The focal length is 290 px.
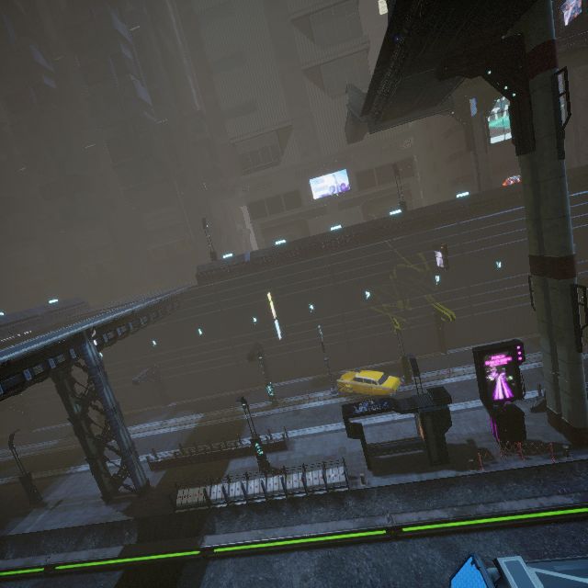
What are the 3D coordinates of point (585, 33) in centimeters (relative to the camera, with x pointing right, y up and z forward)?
(2307, 2060, 2325)

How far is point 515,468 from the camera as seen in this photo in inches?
596

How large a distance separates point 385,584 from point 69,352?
19.6 meters

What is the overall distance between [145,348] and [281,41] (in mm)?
42215

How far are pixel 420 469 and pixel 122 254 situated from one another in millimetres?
48017

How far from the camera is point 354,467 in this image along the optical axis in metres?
17.8

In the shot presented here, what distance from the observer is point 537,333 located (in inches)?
1101

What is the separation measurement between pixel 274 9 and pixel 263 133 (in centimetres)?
1472

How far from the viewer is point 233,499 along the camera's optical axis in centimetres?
1753

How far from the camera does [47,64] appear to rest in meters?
40.2

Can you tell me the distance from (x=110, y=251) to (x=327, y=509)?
46.4 metres

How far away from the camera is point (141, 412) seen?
32.7 meters

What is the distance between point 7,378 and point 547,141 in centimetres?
2710

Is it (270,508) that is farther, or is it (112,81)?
(112,81)

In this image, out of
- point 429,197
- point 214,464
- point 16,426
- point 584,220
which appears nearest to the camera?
point 214,464

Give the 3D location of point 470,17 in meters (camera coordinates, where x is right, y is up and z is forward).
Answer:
(6.50, 10.15, 10.80)

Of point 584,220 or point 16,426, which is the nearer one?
point 584,220

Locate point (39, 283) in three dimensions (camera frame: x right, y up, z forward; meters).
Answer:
(-41.27, 1.71, 47.59)

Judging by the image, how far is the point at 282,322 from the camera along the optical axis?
30344mm

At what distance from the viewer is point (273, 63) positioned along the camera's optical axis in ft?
128

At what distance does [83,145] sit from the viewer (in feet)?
142

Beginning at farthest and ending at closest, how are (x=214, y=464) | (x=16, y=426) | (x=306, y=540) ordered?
1. (x=16, y=426)
2. (x=214, y=464)
3. (x=306, y=540)
